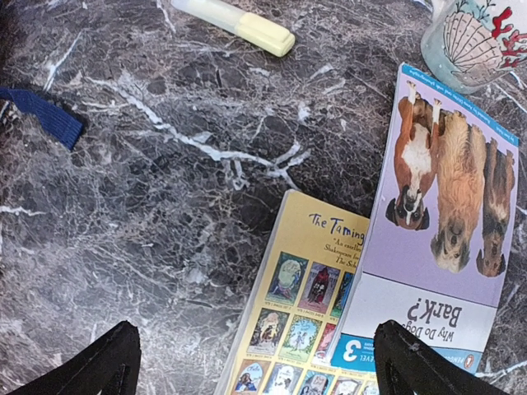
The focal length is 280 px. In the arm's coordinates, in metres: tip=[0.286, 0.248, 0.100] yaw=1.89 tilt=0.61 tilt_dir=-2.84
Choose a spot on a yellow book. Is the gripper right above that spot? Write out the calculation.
Yellow book: pixel (305, 279)
Where the gripper would land: (255, 303)
Error right in the image ≈ 0.031 m
Error up in the image ≈ 0.013 m
Image right, in the arm's axes = (cos(yaw), sin(yaw)) = (cos(1.89), sin(1.89)) = (-0.314, 0.949)
Image up, in the arm's axes = (-sin(yaw), cos(yaw)) = (-0.949, -0.314)
Move = error right × image right + error up × image up = 0.031 × (-0.314, 0.949) + 0.013 × (-0.949, -0.314) = (-0.022, 0.025) m
Target = tip + move = (0.286, 0.248) + (-0.022, 0.025) = (0.264, 0.273) m
Distance to move = √((-0.022)² + 0.025²) = 0.033 m
Lined up (within 0.02 m)? 0.033 ≥ 0.02, so no
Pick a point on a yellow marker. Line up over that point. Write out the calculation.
Yellow marker: pixel (249, 26)
Where the gripper would land: (255, 303)
Error right in the image ≈ -0.004 m
Error up in the image ≈ 0.197 m
Image right, in the arm's axes = (cos(yaw), sin(yaw)) = (cos(1.89), sin(1.89)) = (-0.314, 0.949)
Image up, in the arm's axes = (-sin(yaw), cos(yaw)) = (-0.949, -0.314)
Move = error right × image right + error up × image up = -0.004 × (-0.314, 0.949) + 0.197 × (-0.949, -0.314) = (-0.186, -0.066) m
Target = tip + move = (0.286, 0.248) + (-0.186, -0.066) = (0.100, 0.182) m
Distance to move = √((-0.186)² + (-0.066)²) = 0.197 m
Lined up before the move (within 0.02 m)? 0.197 ≥ 0.02, so no
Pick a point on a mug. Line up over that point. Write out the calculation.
Mug: pixel (474, 41)
Where the gripper would land: (255, 303)
Error right in the image ≈ 0.160 m
Error up in the image ≈ 0.171 m
Image right, in the arm's axes = (cos(yaw), sin(yaw)) = (cos(1.89), sin(1.89)) = (-0.314, 0.949)
Image up, in the arm's axes = (-sin(yaw), cos(yaw)) = (-0.949, -0.314)
Move = error right × image right + error up × image up = 0.160 × (-0.314, 0.949) + 0.171 × (-0.949, -0.314) = (-0.213, 0.098) m
Target = tip + move = (0.286, 0.248) + (-0.213, 0.098) = (0.073, 0.346) m
Distance to move = √((-0.213)² + 0.098²) = 0.234 m
Lined up before the move (within 0.02 m)? 0.234 ≥ 0.02, so no
